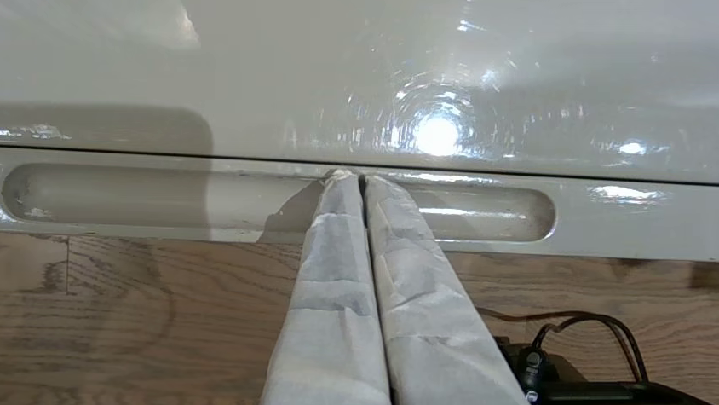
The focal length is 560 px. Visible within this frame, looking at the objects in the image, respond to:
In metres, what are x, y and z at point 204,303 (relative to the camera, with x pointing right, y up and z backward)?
(-0.204, -0.132, -0.708)

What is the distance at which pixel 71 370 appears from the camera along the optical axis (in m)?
0.685

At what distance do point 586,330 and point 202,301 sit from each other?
536 millimetres

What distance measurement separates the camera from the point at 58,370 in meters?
0.682

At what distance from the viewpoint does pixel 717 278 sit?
834mm

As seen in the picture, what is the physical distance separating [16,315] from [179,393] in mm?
234

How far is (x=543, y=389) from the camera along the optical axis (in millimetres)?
558

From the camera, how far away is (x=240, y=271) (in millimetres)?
715

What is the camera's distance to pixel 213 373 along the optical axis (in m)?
0.714

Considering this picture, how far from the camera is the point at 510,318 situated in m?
0.780

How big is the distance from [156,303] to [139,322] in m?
0.033

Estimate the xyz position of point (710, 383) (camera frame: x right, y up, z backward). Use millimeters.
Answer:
(512, -265, -842)

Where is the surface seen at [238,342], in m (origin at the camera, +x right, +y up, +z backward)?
(-0.162, -0.186, -0.718)

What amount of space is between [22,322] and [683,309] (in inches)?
35.95

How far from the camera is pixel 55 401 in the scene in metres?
0.682

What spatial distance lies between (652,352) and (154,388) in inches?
27.58

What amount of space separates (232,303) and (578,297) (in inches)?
18.92

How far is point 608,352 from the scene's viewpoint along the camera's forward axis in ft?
2.654
